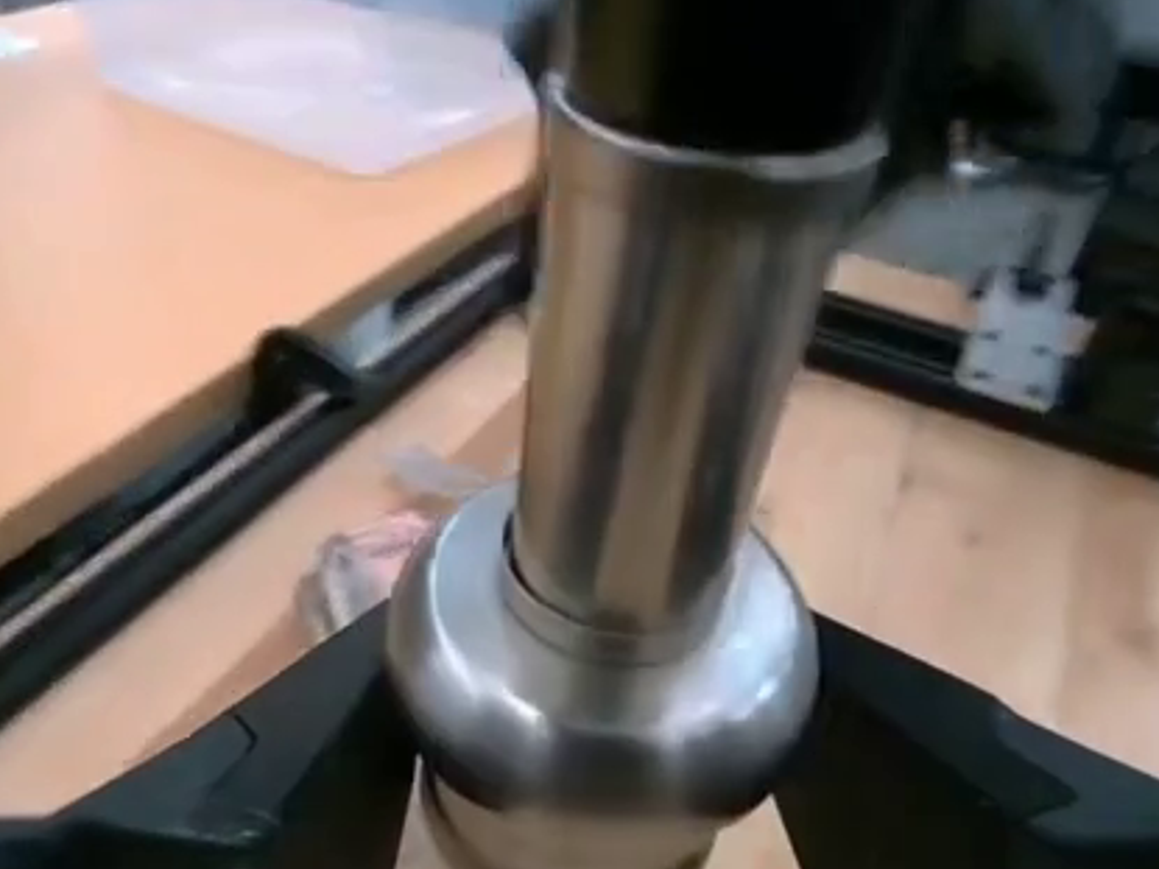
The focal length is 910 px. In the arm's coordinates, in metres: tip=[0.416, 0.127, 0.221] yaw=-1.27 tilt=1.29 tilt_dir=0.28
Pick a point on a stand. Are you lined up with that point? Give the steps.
Stand: at (629, 537)
Spot straight below the gripper: below the image
Offset right in the image ~ -0.003 m
Offset up in the image ~ -0.027 m (as if seen from straight overhead; perspective puts the point's pixel above the landing spot)
Image right, in the arm's axes = (cos(yaw), sin(yaw)) = (cos(-1.27), sin(-1.27)) = (0.296, -0.955)
Image up, in the arm's axes = (-sin(yaw), cos(yaw)) = (0.955, 0.296)
Move = offset right * image right + offset up * image up = -0.003 * (0.296, -0.955) + (-0.027) * (0.955, 0.296) = (-0.027, -0.005) m
New position = tip + move = (0.416, 0.127) + (-0.027, -0.005) = (0.389, 0.122) m
Length of the move = sqrt((-0.027)**2 + (-0.005)**2) = 0.027 m
Lined up (within 0.02 m)? 0.027 >= 0.02, so no
